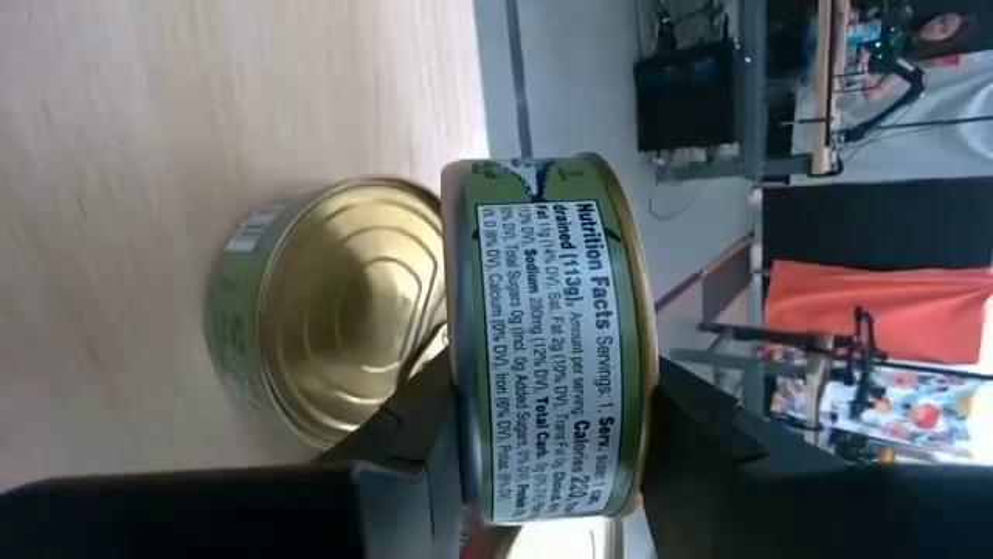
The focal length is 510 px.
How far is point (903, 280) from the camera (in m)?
3.381
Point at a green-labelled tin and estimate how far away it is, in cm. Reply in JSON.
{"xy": [534, 336], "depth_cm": 8.2}
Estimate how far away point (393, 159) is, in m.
0.200
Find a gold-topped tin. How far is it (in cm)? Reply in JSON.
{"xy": [318, 311], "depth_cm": 13.9}
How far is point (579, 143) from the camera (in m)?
2.390
